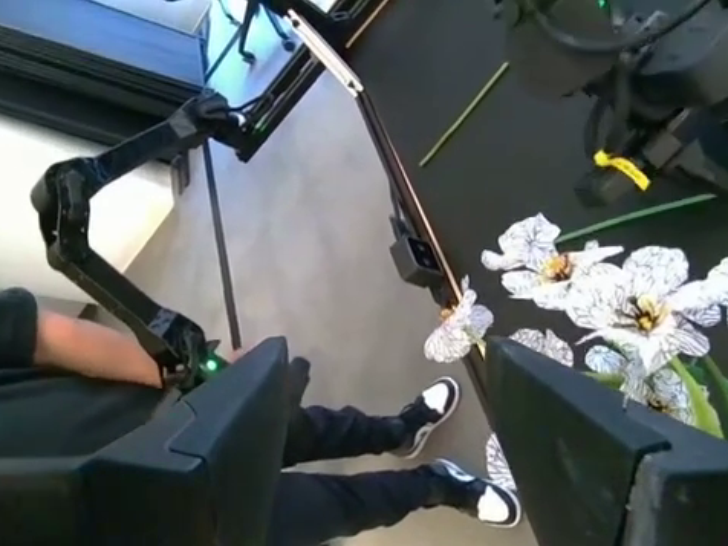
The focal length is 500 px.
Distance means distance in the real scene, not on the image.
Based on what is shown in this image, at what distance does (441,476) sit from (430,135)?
3.155 ft

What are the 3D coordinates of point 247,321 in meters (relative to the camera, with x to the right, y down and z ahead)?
(-0.576, 0.241, 2.438)

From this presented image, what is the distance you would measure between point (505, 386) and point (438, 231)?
1.614 ft

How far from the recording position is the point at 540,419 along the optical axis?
82 millimetres

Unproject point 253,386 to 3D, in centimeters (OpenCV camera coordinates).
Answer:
(-1.7, 1.8, 7.7)

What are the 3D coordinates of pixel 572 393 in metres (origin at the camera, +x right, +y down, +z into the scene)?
(0.032, 0.019, 0.078)

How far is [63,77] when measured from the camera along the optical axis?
9.732 ft

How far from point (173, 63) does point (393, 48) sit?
3.21m

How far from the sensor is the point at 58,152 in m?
3.02

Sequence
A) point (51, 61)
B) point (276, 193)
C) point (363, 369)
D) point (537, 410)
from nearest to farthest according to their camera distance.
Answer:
1. point (537, 410)
2. point (363, 369)
3. point (276, 193)
4. point (51, 61)

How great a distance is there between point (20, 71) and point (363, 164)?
2.29 metres

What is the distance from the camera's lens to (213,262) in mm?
2849

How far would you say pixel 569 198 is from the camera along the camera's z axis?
0.47 m

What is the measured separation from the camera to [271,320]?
7.552ft

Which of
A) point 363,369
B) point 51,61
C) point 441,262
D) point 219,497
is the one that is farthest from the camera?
point 51,61

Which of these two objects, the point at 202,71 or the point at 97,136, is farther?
the point at 202,71

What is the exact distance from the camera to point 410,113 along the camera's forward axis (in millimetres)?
656

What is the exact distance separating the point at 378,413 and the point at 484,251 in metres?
1.28

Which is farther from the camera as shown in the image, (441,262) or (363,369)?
(363,369)

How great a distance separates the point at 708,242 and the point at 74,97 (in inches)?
140.84

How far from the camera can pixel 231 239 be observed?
276.2cm

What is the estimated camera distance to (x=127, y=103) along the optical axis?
3.24 meters
